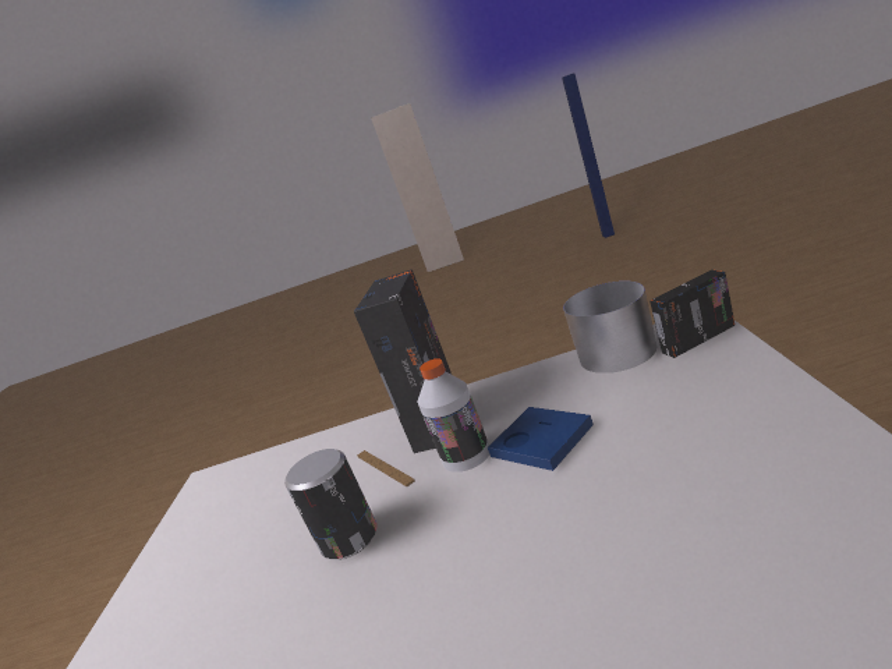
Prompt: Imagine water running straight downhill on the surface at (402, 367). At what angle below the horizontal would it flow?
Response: 90°

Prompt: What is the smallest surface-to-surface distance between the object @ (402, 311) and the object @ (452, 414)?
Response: 0.3 inches

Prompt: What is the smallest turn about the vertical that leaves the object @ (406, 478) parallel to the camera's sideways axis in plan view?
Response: 53°

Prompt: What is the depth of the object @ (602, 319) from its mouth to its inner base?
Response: 3.4 inches

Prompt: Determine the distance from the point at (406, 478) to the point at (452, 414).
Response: 4.8 inches

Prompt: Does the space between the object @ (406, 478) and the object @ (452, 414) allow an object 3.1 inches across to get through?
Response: No

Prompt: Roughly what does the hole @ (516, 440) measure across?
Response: 1.4 inches

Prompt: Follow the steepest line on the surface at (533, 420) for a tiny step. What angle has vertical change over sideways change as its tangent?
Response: 0°

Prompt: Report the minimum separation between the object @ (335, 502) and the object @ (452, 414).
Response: 4.5 inches

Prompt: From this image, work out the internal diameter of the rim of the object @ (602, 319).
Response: 4.6 inches

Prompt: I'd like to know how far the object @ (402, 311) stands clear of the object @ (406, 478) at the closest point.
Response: 1.4 inches

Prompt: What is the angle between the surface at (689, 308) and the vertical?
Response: 0°

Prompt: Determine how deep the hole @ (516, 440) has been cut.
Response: 0.2 inches

